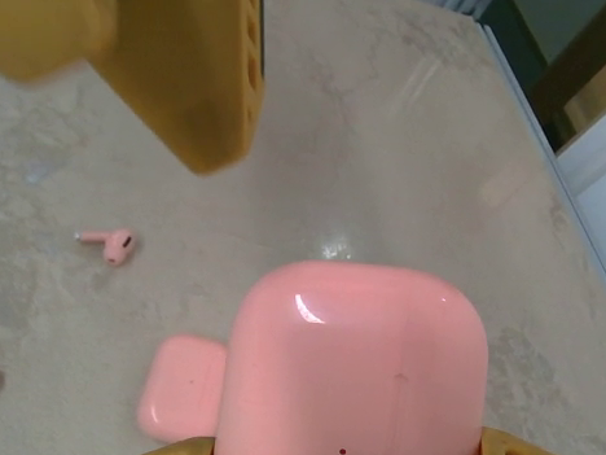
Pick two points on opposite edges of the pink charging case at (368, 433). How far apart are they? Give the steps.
Actual span ≈ 4.2 cm
Edge pixels: (219, 420), (478, 444)
Span in pixels = √((478 − 219)² + (444 − 420)²) = 260 px
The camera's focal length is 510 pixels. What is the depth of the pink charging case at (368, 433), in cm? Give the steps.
Depth = focal length × actual span ÷ span in pixels = 510 × 4.2 ÷ 260 = 8.2 cm
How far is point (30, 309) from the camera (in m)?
0.276
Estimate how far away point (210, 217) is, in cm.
35.4
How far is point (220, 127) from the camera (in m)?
0.132
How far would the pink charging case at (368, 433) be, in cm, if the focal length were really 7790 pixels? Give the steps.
Depth = focal length × actual span ÷ span in pixels = 7790 × 4.2 ÷ 260 = 125.8 cm
